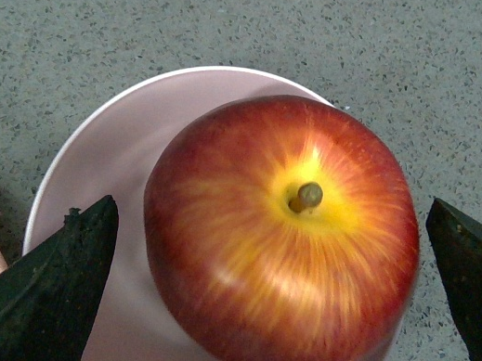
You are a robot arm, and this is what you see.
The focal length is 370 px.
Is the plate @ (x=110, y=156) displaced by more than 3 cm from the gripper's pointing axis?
Yes.
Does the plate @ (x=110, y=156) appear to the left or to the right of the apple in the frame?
Left.
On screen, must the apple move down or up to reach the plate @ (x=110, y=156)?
Up.
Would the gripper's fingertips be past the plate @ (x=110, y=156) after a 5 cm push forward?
Yes.
